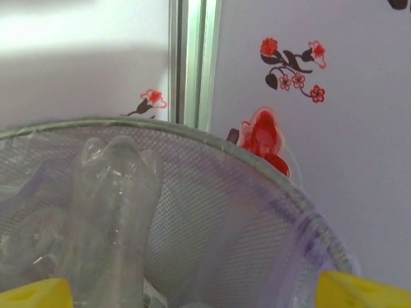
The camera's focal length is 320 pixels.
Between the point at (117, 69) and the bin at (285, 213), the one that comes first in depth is the bin at (285, 213).
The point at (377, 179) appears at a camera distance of 8.3 inches.
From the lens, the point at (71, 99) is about 11.7 inches away.
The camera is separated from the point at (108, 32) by 11.2 inches.
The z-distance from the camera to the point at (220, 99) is 13.1 inches.
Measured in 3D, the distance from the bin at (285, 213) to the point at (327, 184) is 3.0 inches.
